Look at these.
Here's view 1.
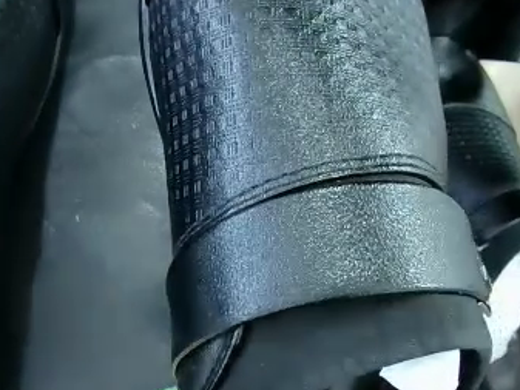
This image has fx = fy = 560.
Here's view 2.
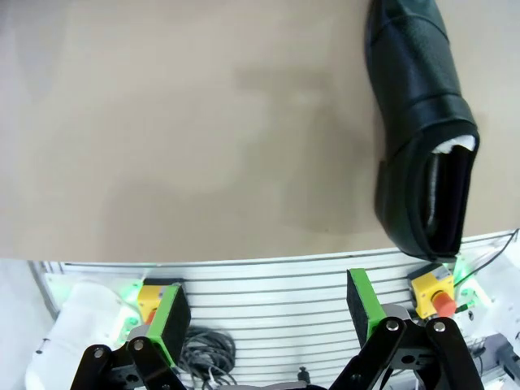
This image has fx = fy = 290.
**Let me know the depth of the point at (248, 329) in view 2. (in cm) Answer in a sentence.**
As far as I can tell, the point at (248, 329) in view 2 is 53.1 cm from the camera.

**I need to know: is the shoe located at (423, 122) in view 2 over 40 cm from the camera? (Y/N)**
N

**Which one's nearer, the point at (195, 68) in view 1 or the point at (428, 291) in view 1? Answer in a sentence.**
Of the point at (195, 68) in view 1 and the point at (428, 291) in view 1, the camera is closer to the point at (428, 291) in view 1.

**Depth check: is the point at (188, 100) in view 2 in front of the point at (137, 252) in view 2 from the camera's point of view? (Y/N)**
Y

